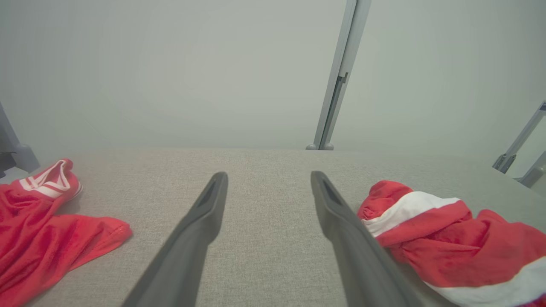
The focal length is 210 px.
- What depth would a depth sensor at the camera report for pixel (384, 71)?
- Roughly 27.5 in
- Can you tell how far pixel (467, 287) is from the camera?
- Roughly 7.7 in
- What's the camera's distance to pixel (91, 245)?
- Roughly 8.5 in
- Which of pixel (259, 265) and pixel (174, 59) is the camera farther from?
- Pixel (174, 59)
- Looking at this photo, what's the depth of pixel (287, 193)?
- Roughly 13.0 in
